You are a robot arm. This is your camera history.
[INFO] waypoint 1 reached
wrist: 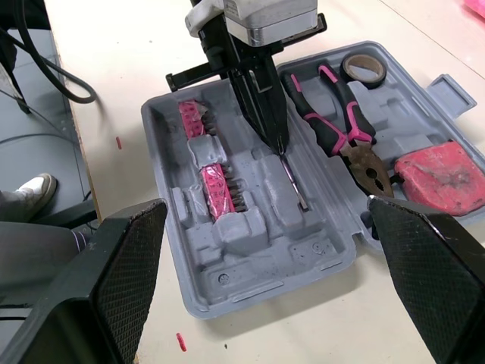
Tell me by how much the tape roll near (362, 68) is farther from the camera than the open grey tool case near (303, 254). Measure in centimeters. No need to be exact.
9
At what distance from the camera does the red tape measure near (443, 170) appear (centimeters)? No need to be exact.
22
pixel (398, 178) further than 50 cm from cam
Nope
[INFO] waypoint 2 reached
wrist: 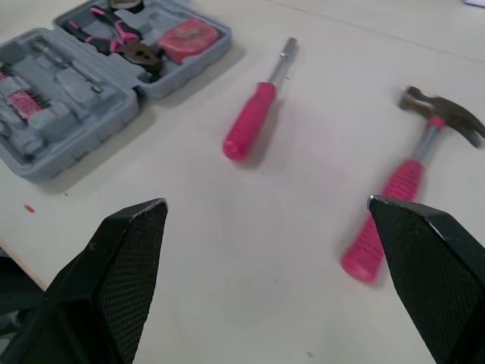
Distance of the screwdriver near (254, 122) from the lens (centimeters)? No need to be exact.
25
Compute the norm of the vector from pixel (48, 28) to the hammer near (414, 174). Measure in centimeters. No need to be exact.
45
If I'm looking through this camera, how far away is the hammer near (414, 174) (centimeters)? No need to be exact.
21
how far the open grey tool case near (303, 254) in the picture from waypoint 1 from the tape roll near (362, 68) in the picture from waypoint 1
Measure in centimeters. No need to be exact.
20
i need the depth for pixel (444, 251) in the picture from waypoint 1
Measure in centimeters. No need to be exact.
7
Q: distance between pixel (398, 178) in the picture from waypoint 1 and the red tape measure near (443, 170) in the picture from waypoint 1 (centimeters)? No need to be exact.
3
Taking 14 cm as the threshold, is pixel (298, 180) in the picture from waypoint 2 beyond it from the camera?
Yep
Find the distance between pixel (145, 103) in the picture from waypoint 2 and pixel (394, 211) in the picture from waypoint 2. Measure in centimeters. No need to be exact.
26
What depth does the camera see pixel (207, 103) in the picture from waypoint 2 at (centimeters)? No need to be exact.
28
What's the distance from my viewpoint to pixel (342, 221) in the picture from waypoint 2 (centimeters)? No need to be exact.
21
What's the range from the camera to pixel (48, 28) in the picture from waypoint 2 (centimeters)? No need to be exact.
38
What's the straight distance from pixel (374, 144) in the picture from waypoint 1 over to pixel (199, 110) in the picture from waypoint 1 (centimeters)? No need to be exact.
16
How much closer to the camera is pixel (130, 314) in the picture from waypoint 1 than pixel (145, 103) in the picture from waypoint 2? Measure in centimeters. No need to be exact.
22
